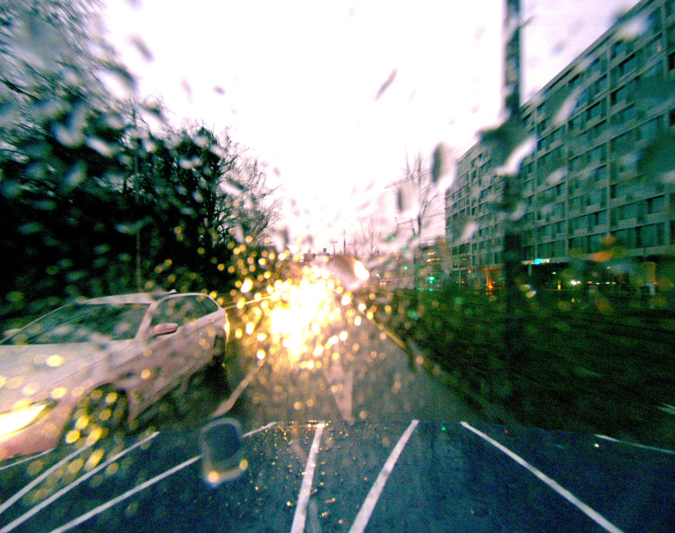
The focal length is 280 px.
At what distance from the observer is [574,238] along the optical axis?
41.9m

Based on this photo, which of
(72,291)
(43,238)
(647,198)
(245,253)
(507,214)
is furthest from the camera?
(507,214)

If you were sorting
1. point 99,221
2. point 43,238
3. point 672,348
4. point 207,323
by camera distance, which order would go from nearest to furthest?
point 207,323
point 672,348
point 43,238
point 99,221

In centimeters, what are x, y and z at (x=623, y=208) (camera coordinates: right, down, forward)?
(3389, -682, 3549)

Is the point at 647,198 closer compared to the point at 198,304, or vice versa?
the point at 198,304

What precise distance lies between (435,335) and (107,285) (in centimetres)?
1579

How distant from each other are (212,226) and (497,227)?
183 feet

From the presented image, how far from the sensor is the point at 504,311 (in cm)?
1315

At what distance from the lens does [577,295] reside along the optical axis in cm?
3238

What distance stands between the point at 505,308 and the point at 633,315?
4409 millimetres

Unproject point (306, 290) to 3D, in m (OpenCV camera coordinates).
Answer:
(-3.78, 2.85, 32.35)

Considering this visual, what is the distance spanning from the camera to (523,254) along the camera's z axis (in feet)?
169

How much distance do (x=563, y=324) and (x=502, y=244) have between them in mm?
55128

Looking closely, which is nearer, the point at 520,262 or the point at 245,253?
the point at 245,253

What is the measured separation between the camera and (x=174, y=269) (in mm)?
14594

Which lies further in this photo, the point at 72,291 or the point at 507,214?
the point at 507,214

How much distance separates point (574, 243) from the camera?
41.9 meters

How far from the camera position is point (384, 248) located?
1941 cm

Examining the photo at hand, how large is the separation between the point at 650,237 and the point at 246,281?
144ft

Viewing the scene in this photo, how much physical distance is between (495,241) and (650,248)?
91.0 feet

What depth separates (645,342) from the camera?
6.87 m

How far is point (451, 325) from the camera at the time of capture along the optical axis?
980 cm

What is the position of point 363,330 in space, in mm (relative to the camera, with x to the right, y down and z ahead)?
(841, 2159, 9251)
